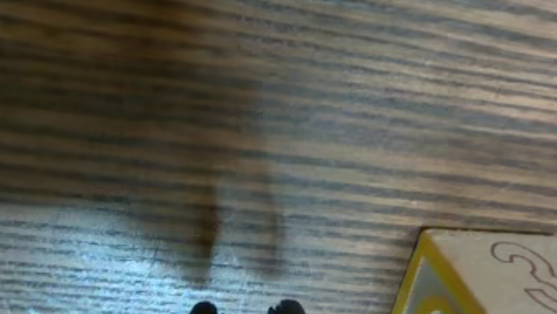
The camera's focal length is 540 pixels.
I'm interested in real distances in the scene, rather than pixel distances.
The straight-line distance between the spot at pixel (182, 263) and the spot at pixel (470, 30) is 0.07 metres.
The spot at pixel (291, 152) appears at a camera distance of 0.09 metres.
A string stretched from the spot at pixel (250, 101) to the spot at pixel (475, 179) would measure 0.05 metres.
From the look of it, the spot at pixel (470, 30) is 0.09 metres from the camera.
The photo places the spot at pixel (250, 101) at a depth of 0.09 metres.
The scene depth at the spot at pixel (475, 179) is 0.10 metres.
Looking through the camera, the spot at pixel (68, 218) is about 0.09 metres away.
The camera sees the spot at pixel (52, 141) at a depth of 0.09 metres.
